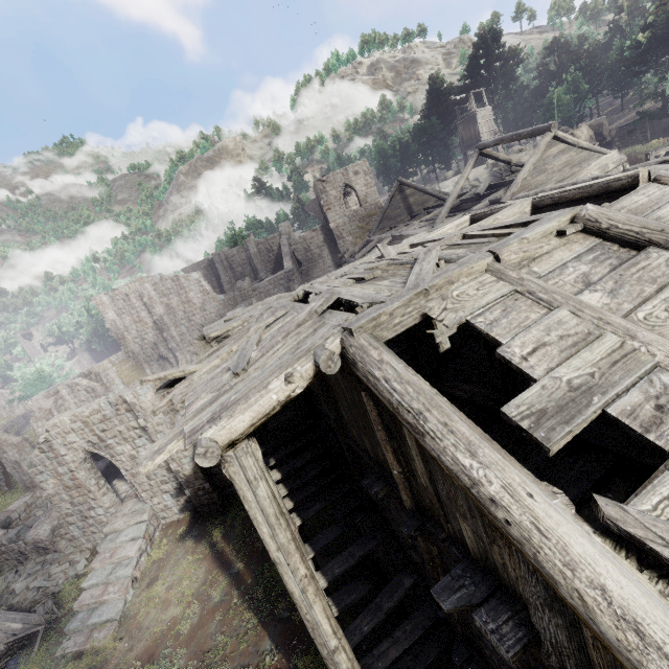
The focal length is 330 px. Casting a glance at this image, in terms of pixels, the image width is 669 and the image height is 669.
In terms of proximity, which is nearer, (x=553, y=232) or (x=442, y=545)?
(x=442, y=545)

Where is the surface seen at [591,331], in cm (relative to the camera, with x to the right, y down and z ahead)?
(311, -3, 405)

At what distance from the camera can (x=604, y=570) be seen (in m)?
2.41

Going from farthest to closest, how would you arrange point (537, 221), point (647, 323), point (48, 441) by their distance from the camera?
point (48, 441), point (537, 221), point (647, 323)

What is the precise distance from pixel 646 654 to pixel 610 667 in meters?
0.87

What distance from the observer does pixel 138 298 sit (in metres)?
34.4

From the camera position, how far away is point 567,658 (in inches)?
119

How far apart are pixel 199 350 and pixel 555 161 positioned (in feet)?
60.6

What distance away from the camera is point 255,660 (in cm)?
1074

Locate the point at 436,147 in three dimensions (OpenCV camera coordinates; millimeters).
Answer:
(16767, -30697, 55031)

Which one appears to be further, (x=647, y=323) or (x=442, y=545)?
(x=442, y=545)

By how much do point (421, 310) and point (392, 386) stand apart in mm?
1423

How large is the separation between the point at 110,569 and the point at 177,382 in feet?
47.6

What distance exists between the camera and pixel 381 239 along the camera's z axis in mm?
25844

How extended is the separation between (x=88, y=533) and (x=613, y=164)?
33902 mm

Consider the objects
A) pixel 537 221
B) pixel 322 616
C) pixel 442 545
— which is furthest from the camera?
pixel 537 221

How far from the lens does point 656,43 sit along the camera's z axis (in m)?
40.3

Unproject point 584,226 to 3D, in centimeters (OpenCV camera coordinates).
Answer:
(416, -180, 556)

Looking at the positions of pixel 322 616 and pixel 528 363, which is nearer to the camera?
pixel 528 363

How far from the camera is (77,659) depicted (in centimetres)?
1273

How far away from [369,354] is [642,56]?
208ft

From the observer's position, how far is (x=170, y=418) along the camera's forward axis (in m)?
15.6

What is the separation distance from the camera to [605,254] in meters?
5.12
